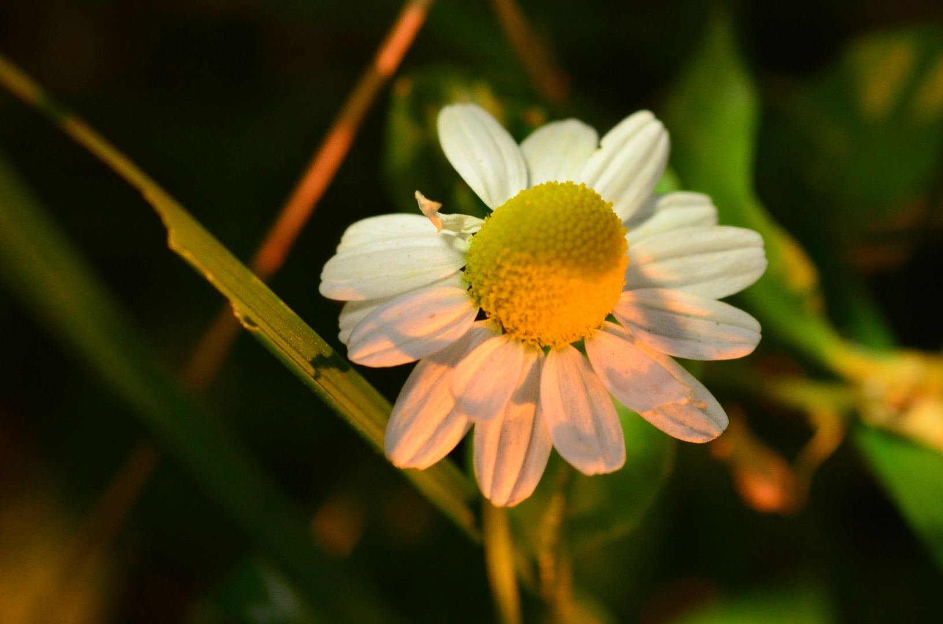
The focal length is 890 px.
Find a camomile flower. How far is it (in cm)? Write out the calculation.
Pixel: (546, 300)
Edge pixels: (350, 352), (761, 243)
Size in the image = sqrt((761 - 350)^2 + (352 - 243)^2) = 425 px
Actual size: about 2.2 cm
Distance = focal length * actual size / size in the image = 890 * 2.2 / 425 = 4.6 cm
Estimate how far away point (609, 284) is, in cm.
4.5
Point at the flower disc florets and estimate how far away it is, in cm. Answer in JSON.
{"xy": [550, 263], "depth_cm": 4.4}
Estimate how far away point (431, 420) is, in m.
0.04
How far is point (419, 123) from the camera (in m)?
0.06
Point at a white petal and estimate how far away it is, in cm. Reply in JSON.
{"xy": [514, 444], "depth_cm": 4.5}
